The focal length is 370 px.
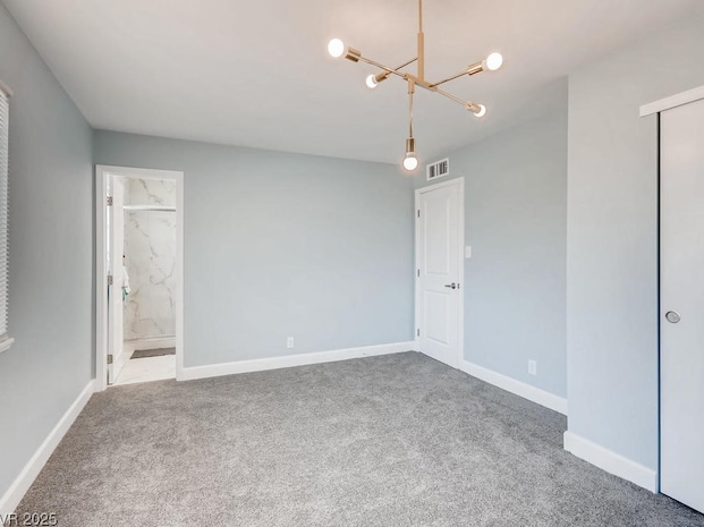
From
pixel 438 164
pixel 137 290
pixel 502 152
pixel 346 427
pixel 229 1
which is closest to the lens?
pixel 229 1

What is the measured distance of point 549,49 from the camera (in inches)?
82.0

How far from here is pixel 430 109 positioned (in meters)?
2.96

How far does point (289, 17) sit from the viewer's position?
1.83m

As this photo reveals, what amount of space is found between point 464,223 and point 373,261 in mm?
1227

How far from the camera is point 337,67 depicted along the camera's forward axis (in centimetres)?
230

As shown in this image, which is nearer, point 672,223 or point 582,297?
point 672,223

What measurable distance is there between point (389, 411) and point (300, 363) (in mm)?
1557

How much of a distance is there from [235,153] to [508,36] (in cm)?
290

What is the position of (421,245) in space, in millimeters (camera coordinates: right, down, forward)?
(888, -234, 4732)

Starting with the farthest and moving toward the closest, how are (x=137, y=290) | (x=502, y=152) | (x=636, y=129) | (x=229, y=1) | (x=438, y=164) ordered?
(x=137, y=290), (x=438, y=164), (x=502, y=152), (x=636, y=129), (x=229, y=1)

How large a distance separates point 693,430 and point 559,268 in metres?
1.43

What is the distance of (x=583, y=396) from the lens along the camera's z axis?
2.33m

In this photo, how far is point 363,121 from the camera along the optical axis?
3241 millimetres

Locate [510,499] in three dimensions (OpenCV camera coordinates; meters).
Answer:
(0.83, 1.23, 1.93)

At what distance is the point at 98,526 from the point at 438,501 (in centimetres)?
164

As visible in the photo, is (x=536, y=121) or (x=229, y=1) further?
(x=536, y=121)

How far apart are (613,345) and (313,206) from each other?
3.16 metres

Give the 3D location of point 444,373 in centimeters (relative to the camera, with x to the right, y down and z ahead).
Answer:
(100, 118, 397)

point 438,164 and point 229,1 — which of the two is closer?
point 229,1

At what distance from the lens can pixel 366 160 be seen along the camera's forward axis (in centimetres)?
459

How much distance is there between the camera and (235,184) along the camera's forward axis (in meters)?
3.97

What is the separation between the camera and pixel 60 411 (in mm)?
2548
